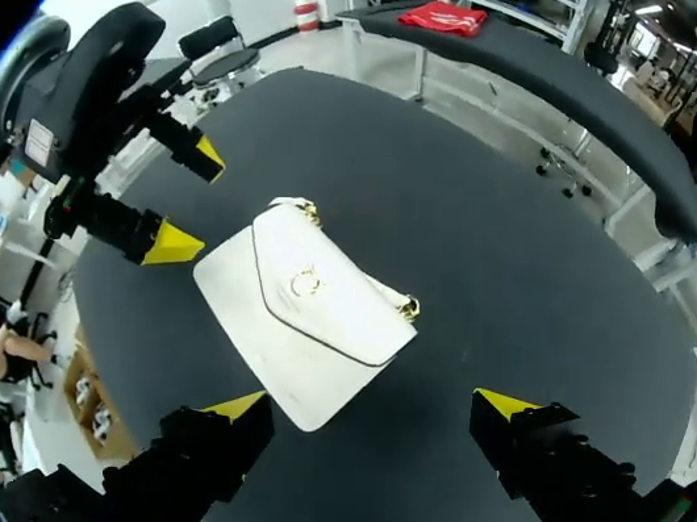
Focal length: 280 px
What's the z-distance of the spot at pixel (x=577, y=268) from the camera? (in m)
0.288 meters
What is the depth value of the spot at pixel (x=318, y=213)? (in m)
0.351 meters
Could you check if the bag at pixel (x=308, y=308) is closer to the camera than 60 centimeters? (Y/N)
Y
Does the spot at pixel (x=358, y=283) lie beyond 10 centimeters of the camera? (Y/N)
Y
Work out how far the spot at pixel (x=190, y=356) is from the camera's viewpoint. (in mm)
284 millimeters
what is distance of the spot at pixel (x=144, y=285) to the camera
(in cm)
33.4 centimeters
